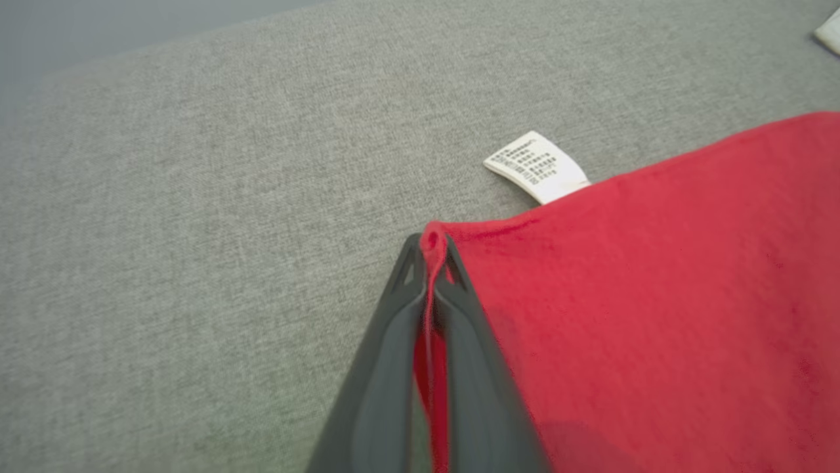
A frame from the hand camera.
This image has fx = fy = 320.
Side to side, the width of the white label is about 30mm.
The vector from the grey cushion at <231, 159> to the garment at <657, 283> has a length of 156mm.
